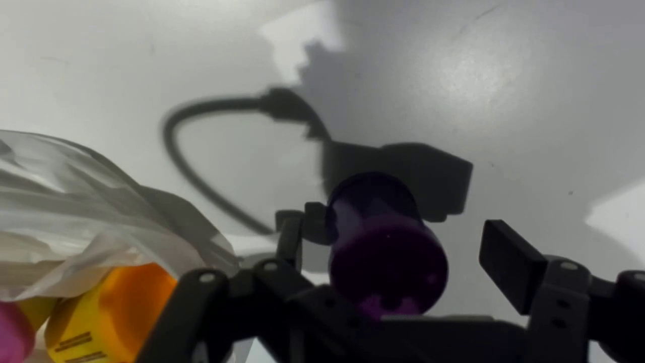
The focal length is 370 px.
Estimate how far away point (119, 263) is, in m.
0.164
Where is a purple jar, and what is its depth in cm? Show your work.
Location: (385, 242)
Edges: (331, 249), (437, 239)
Span in pixels = √((437 - 331)² + (249 - 239)²) = 106 px
True span ≈ 3.9 cm
Distance from the camera = focal length × true span / span in pixels = 370 × 3.9 / 106 = 13.6 cm
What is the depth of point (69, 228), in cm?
14.8
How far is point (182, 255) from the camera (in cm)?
17.1
